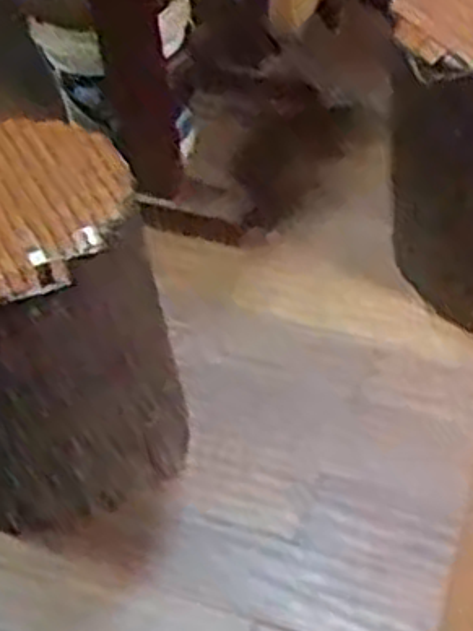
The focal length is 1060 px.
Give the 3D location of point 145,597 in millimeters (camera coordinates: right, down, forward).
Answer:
(-124, 380, 1412)

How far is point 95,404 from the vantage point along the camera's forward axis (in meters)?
1.500

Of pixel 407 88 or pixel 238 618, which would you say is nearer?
pixel 238 618

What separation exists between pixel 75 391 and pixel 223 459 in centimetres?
26.7

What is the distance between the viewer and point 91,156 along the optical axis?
1.332m

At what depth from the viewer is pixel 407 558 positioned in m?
1.447

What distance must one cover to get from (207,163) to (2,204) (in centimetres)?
87.7

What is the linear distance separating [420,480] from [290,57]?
1.104 meters

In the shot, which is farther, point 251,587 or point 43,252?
point 251,587

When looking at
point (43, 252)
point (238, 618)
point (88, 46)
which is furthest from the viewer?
point (88, 46)

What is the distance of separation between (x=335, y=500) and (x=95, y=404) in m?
0.376

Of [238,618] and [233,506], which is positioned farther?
[233,506]

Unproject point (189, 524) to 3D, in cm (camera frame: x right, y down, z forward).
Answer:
(-6.8, 29.9, 150.4)

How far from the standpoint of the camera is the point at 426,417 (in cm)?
160.3

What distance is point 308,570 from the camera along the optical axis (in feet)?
4.768

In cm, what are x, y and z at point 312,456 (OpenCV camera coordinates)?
(11.8, 21.7, 162.3)

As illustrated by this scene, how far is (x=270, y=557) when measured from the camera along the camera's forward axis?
57.83 inches

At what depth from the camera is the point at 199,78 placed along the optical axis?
213.2 centimetres

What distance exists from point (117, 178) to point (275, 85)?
3.765 ft

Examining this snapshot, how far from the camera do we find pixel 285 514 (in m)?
1.534

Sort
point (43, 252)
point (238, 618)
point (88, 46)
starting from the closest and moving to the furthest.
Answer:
point (43, 252), point (238, 618), point (88, 46)

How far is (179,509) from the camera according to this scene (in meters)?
1.514

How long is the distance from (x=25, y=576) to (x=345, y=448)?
524 mm
